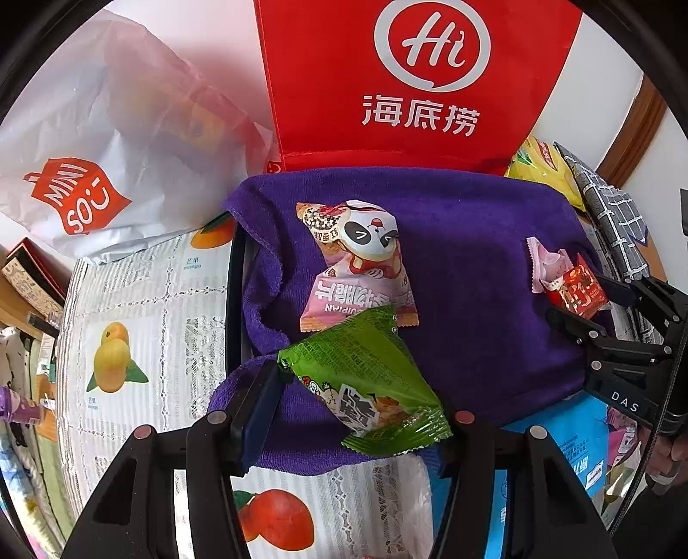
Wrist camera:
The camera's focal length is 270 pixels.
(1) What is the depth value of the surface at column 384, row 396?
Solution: Approx. 8.3 centimetres
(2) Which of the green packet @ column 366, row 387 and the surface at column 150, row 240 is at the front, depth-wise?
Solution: The green packet @ column 366, row 387
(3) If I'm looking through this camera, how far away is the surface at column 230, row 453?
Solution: Approx. 6.2 centimetres
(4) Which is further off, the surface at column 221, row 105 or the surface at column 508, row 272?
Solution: The surface at column 508, row 272
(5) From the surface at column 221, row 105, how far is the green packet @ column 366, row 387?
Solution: Approx. 22.8 centimetres
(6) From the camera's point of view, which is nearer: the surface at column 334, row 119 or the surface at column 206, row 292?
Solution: The surface at column 334, row 119
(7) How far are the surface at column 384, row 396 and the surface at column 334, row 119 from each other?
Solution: Approx. 18.6 centimetres
